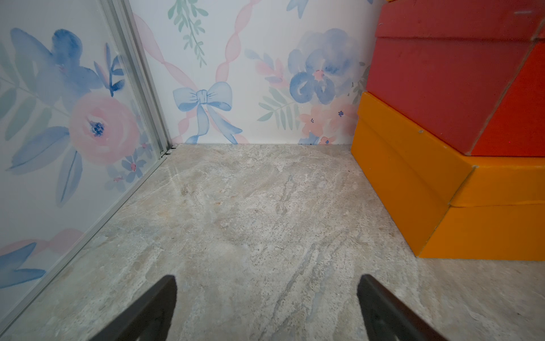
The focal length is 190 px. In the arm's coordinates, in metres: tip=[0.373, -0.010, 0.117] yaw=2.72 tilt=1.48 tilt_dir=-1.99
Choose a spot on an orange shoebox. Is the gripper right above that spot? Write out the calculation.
Orange shoebox: at (464, 205)
Where the gripper would land: below the picture
Gap right in the picture ~ 0.177 m
Gap up in the picture ~ 0.078 m
Picture right, in the arm's axes = (cos(yaw), sin(yaw)) = (cos(2.72), sin(2.72)) = (-0.912, 0.409)
Picture up, in the arm's axes = (-sin(yaw), cos(yaw)) = (-0.409, -0.912)
Move = gap right * picture right + gap up * picture up = 0.177 * (-0.912, 0.409) + 0.078 * (-0.409, -0.912) = (-0.193, 0.001) m
Target = tip + move = (0.373, -0.010) + (-0.193, 0.001) = (0.180, -0.009) m
Distance to move = sqrt((-0.193)**2 + 0.001**2) = 0.193 m
Lined up (within 0.02 m)? 0.193 >= 0.02, so no
